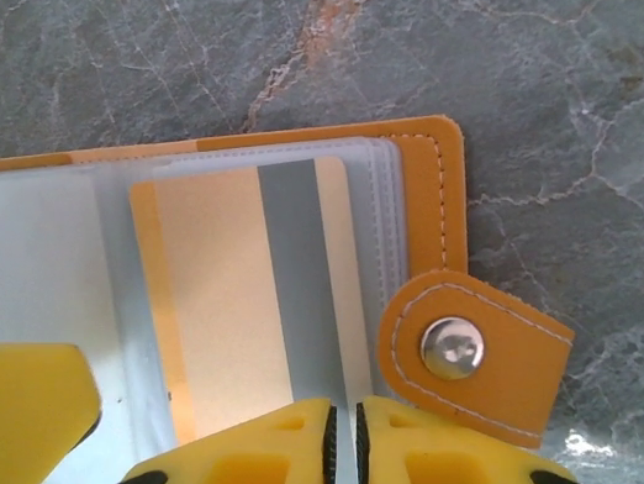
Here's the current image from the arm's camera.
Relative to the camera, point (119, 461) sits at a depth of 13.4 cm.
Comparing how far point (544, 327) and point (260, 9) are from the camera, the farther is point (260, 9).
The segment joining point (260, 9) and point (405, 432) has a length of 8.9 cm.
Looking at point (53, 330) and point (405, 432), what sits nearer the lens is point (405, 432).
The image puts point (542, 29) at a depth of 8.2 cm.
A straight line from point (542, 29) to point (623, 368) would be 6.4 cm long.
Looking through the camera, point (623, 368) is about 8.7 cm away.
